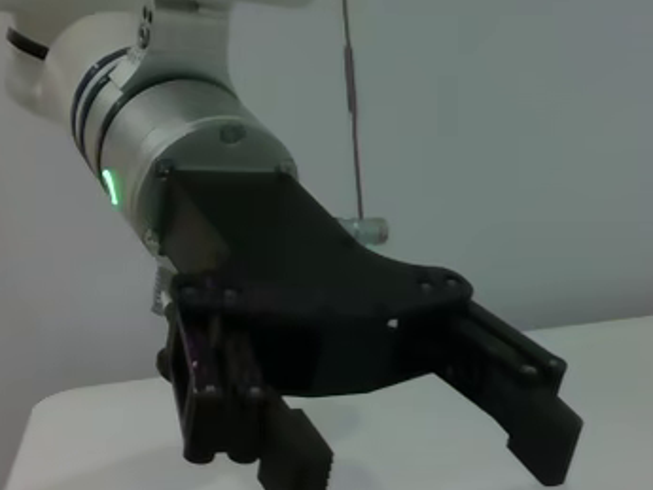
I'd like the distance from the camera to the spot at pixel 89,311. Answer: 79.3cm.
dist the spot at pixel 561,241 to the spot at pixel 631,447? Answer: 23.8cm.
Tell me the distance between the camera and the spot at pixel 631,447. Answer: 62.5cm.
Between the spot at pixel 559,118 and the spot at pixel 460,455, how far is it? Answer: 28.7cm.
